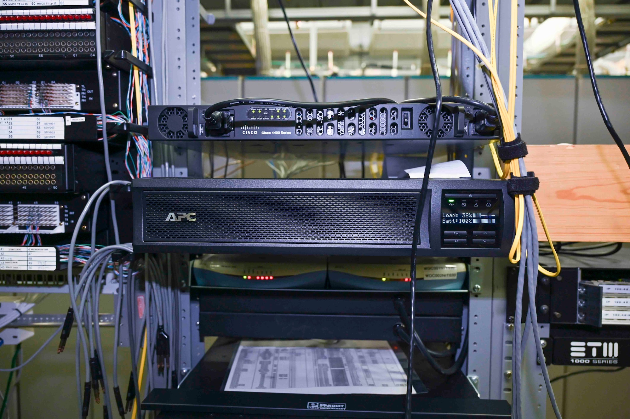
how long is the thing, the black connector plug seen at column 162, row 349 70 millimetres, roughly.
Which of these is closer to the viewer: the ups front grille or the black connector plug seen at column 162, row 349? It looks like the ups front grille is nearer.
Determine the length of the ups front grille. Probably 322 millimetres.
